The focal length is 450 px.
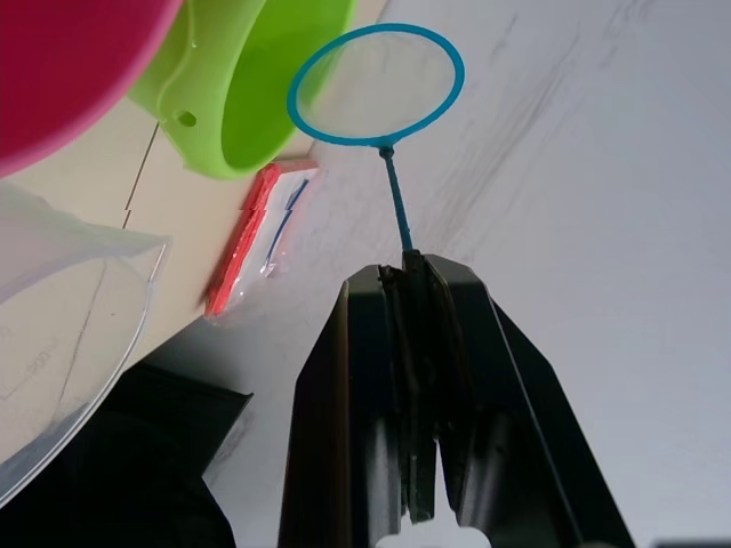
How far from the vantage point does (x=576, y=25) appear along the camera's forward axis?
0.585 meters

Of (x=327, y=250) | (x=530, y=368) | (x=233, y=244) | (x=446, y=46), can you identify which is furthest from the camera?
(x=327, y=250)

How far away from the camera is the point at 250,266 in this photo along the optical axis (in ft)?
2.079

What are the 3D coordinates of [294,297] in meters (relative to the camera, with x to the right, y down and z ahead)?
(-0.127, 0.050, 0.812)

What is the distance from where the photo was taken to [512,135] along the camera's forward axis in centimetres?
64.4

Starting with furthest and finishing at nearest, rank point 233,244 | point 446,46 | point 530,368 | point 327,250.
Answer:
1. point 327,250
2. point 233,244
3. point 446,46
4. point 530,368

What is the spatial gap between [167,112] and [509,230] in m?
0.578

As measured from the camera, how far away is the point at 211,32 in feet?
0.538

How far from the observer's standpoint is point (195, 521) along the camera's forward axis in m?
0.779

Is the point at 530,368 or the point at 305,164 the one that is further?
the point at 305,164

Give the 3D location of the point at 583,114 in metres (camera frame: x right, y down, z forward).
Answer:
(0.304, -0.215, 0.609)

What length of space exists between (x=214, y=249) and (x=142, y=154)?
0.750ft

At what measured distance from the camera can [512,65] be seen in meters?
0.617

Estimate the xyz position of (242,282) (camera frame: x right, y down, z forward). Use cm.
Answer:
(-17.6, 1.8, 64.9)

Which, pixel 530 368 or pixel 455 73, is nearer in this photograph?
pixel 530 368

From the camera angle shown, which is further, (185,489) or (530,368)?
(185,489)

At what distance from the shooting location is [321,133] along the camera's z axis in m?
0.180

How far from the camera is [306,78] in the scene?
183 millimetres

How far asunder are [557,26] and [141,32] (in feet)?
2.048

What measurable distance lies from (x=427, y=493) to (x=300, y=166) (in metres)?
0.570

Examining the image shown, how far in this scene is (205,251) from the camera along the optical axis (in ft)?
1.578

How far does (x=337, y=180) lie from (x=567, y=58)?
37.5cm

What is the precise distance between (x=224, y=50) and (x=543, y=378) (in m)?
0.163
